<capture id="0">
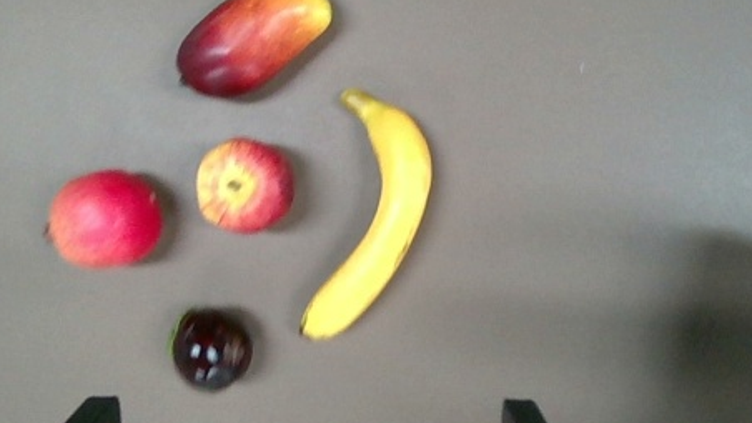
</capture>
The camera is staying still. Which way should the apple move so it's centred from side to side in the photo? right
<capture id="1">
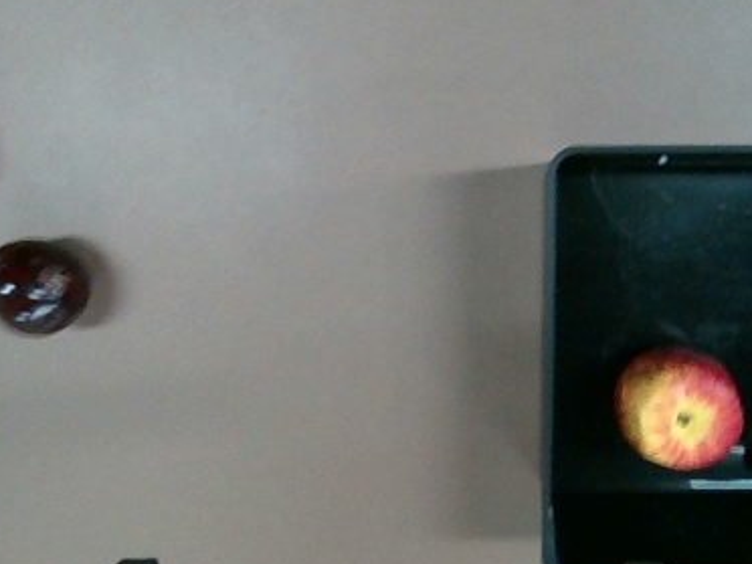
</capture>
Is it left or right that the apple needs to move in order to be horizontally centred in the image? left
